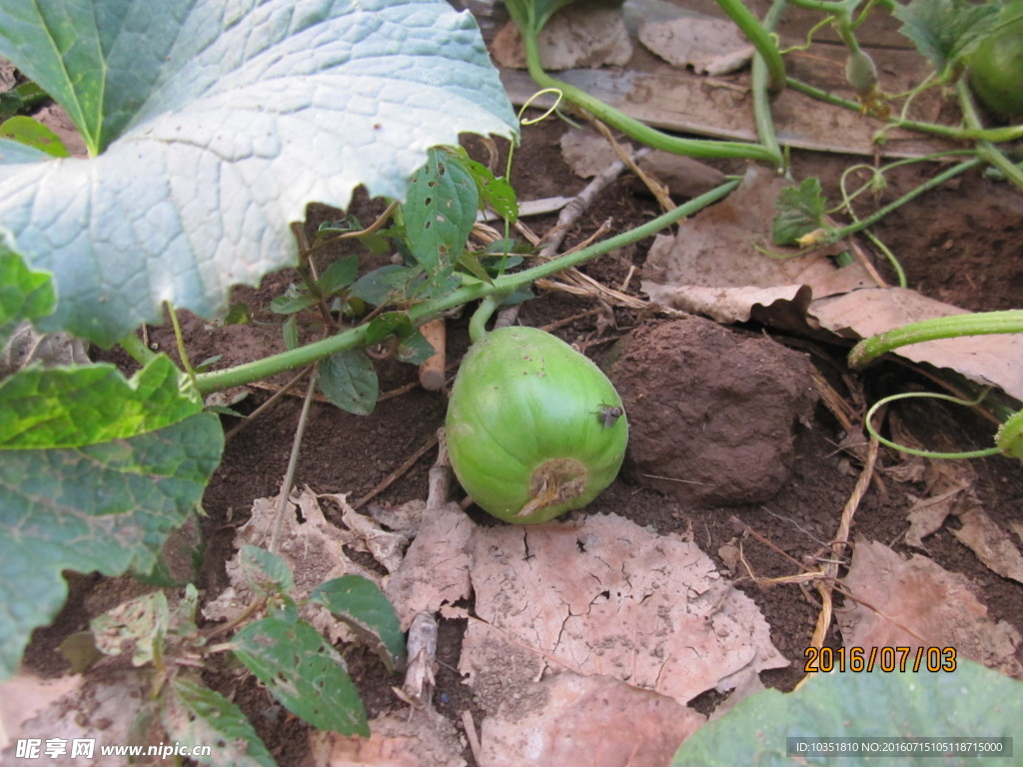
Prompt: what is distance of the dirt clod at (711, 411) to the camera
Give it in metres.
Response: about 0.442 meters

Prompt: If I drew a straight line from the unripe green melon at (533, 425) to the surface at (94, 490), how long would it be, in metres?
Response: about 0.161 meters

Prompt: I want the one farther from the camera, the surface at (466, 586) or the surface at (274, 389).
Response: the surface at (274, 389)

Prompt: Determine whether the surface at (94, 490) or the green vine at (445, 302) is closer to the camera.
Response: the surface at (94, 490)

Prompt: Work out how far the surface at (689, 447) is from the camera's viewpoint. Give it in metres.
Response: about 0.437 meters

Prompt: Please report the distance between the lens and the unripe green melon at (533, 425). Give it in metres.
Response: about 0.393 meters

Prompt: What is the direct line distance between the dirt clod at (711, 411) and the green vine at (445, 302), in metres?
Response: about 0.127 meters

